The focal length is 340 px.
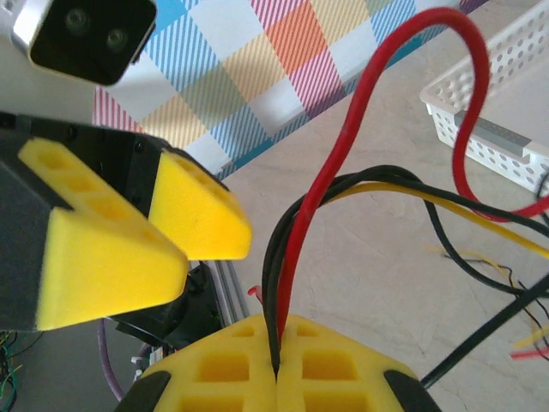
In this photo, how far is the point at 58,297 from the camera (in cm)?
8.5

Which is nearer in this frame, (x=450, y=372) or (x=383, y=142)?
(x=450, y=372)

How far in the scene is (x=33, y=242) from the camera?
0.09m

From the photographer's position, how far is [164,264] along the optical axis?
95 millimetres

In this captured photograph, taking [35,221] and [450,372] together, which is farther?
[450,372]

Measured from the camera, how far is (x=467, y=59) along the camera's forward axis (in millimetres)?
394

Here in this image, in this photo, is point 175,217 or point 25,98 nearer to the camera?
point 25,98

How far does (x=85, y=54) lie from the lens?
0.427 feet

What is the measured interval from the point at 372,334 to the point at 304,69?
1.523 ft

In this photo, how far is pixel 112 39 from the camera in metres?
0.13

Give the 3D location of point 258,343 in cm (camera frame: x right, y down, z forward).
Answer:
(-0.3, 3.0, 7.5)

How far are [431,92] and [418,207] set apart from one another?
5.43 inches

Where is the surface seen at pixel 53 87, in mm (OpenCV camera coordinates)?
(-89, -49, 137)

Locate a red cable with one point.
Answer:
(339,163)

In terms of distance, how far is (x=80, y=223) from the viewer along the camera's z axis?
0.08 m

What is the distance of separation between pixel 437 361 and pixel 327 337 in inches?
11.15

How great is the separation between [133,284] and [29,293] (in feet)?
0.08

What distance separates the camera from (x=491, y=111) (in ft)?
1.41
